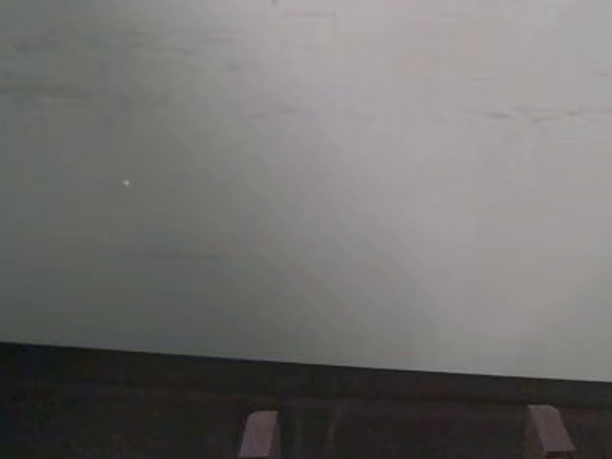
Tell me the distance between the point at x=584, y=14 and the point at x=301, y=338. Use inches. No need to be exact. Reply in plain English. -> Measured in 3D, the distance from the point at x=584, y=14 to the point at x=301, y=338 is 19 inches.
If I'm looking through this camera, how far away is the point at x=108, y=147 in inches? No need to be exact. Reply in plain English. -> Looking through the camera, the point at x=108, y=147 is about 28 inches away.
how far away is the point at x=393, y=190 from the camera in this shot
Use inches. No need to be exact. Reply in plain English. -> The range from the camera to the point at x=393, y=190 is 27 inches.
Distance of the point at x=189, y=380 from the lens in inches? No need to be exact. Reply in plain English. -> The distance between the lens and the point at x=189, y=380 is 17 inches.
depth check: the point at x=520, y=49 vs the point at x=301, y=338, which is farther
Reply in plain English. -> Of the point at x=520, y=49 and the point at x=301, y=338, the more remote from the camera is the point at x=301, y=338.
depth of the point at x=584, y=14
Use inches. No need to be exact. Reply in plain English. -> From where the picture was taken, the point at x=584, y=14 is about 24 inches away.
